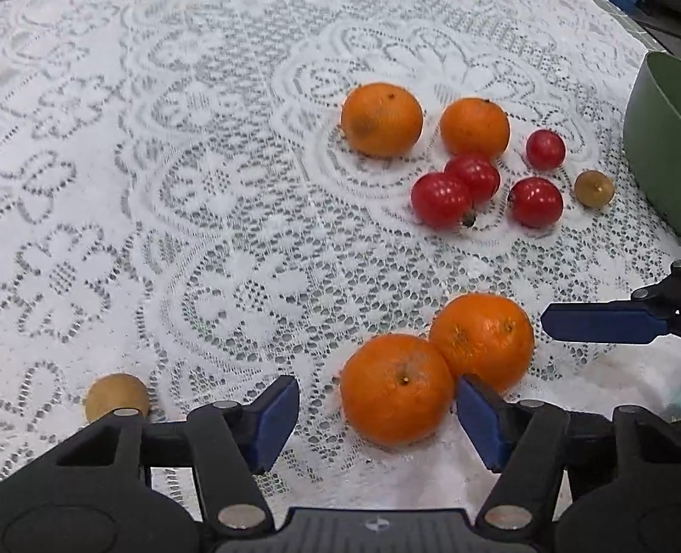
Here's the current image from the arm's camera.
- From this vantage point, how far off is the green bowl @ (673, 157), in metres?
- The green bowl @ (673, 157) sits 0.242 metres from the camera.
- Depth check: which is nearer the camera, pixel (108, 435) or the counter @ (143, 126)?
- When pixel (108, 435) and the counter @ (143, 126) are compared by distance to the camera, the closer is pixel (108, 435).
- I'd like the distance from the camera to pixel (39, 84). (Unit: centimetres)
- The distance from the camera to pixel (39, 84) is 26.5 centimetres.
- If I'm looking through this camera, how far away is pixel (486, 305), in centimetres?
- The distance from the camera to pixel (486, 305) is 18.3 centimetres.
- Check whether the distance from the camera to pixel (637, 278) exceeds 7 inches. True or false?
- True.
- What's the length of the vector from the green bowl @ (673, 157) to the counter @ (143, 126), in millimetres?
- The distance separating the green bowl @ (673, 157) and the counter @ (143, 126) is roughly 349 millimetres.
